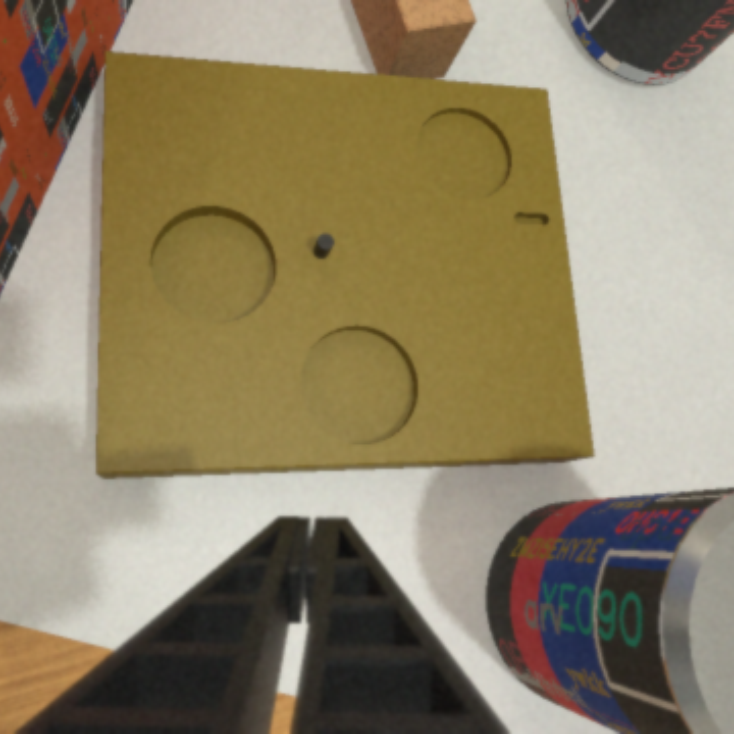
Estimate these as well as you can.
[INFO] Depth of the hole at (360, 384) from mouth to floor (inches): 0.2 in
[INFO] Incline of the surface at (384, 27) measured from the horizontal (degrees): 90 degrees
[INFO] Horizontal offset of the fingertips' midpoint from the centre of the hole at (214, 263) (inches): 3.7 in
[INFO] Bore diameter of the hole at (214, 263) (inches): 1.7 in
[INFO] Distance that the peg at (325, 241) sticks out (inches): 0.4 in
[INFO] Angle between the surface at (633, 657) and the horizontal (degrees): 90 degrees
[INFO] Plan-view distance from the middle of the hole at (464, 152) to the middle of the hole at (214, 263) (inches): 4.3 in
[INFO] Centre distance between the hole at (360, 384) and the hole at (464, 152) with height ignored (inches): 4.1 in
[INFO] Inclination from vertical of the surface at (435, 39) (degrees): 0 degrees
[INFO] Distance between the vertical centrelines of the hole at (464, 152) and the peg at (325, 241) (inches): 2.9 in
